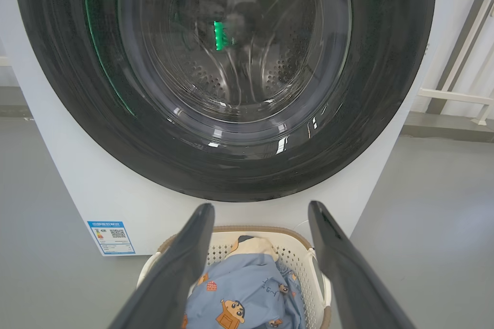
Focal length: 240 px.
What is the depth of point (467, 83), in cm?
125.3
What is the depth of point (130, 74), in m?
0.307
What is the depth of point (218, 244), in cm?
47.1
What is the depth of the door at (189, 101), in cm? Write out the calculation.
Real size: about 45.0 cm
Opposite edges: (61, 101), (402, 101)
Size in pixels = 402 - 61 = 341 px
Distance from the camera = focal length * real size / size in pixels = 240 * 45.0 / 341 = 31.7 cm
